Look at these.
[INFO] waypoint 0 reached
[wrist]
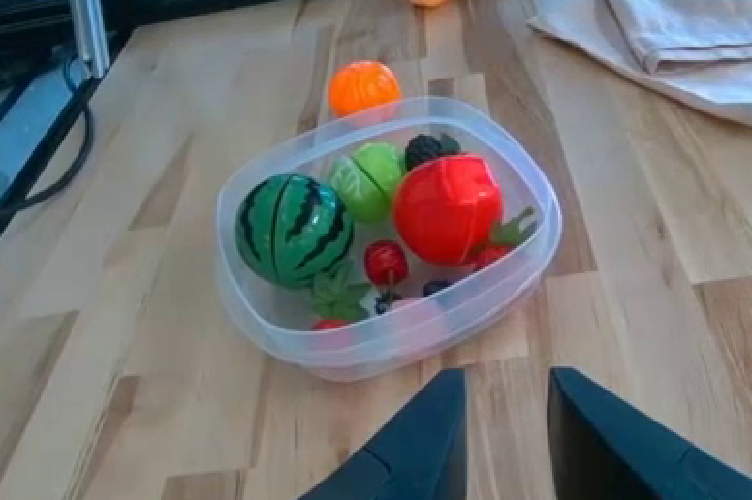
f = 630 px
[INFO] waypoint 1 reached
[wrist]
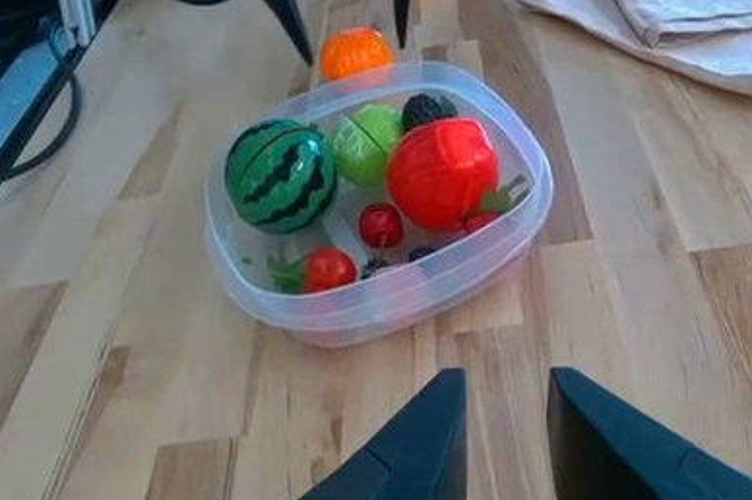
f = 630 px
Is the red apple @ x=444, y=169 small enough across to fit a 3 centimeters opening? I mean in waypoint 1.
No.
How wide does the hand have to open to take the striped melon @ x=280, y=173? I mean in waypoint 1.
6 centimeters.
